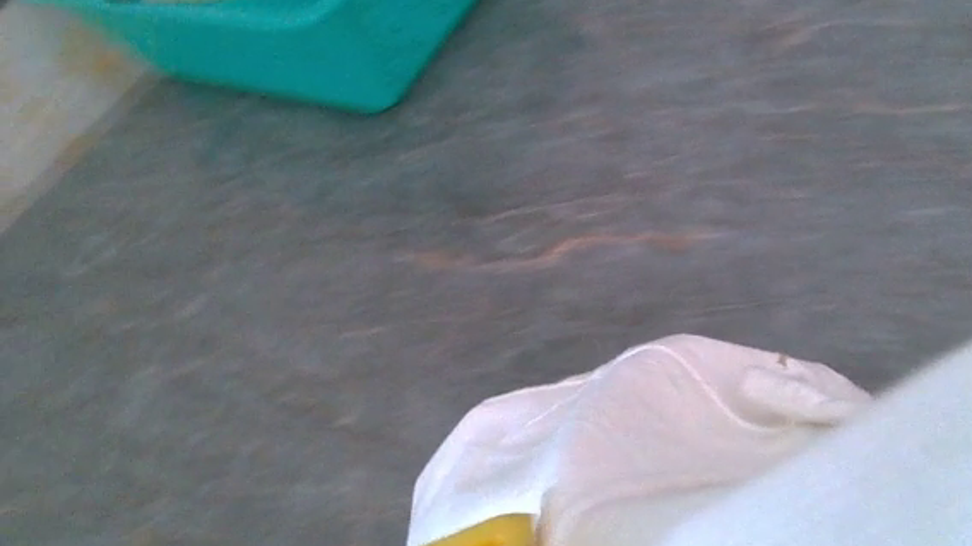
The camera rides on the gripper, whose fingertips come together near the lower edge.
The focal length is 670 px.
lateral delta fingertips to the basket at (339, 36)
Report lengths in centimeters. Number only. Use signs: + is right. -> -12.7
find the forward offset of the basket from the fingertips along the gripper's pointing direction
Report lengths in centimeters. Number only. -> 34.9
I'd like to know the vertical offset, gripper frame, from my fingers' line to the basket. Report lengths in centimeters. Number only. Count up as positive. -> +3.6
